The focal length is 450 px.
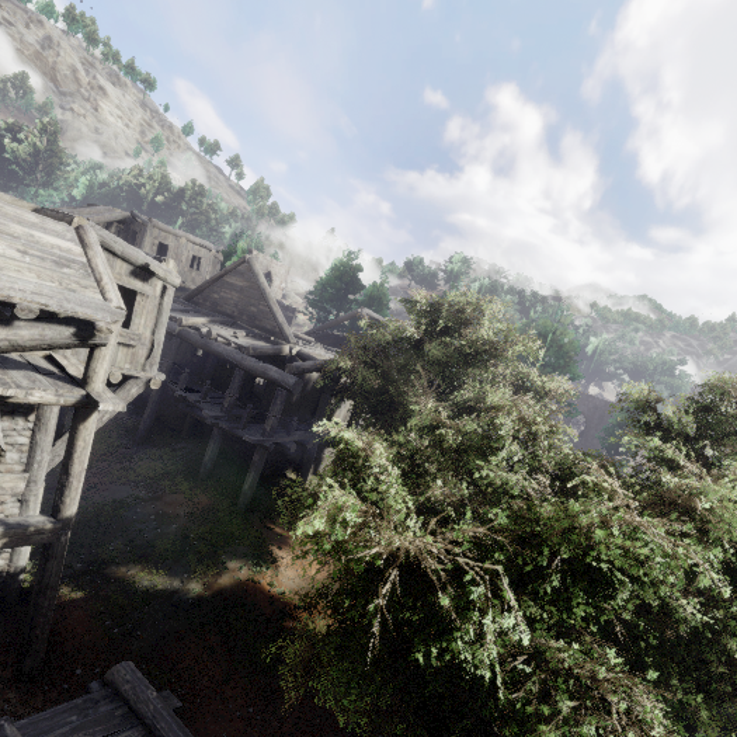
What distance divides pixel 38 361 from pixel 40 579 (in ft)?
14.4

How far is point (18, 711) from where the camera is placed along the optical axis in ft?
27.0

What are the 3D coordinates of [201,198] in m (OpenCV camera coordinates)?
(-29.18, -29.32, 80.03)

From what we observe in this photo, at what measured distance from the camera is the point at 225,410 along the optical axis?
658 inches

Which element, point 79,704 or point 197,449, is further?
point 197,449

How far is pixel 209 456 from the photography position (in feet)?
54.8

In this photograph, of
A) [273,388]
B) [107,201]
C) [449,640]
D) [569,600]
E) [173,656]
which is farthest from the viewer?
[107,201]

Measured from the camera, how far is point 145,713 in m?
5.63

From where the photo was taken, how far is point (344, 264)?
47.6 metres

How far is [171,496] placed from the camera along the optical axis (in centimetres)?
1518

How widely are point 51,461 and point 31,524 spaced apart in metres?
2.54

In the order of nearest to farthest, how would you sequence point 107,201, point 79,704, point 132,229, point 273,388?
point 79,704
point 273,388
point 132,229
point 107,201

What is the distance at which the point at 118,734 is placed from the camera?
210 inches

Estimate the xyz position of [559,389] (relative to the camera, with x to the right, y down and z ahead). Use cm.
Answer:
(578, 68, 1369)

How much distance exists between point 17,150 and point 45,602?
66040 millimetres

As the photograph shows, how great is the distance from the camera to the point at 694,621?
17.4ft

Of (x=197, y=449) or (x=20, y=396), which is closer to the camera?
(x=20, y=396)

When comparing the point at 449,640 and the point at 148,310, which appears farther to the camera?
the point at 148,310

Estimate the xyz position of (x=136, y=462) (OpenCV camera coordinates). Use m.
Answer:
(-8.94, 3.67, 16.97)

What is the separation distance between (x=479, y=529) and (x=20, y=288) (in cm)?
776

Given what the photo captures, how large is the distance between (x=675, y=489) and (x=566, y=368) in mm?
25465

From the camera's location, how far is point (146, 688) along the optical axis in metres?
5.97

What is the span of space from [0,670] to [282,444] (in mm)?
9223
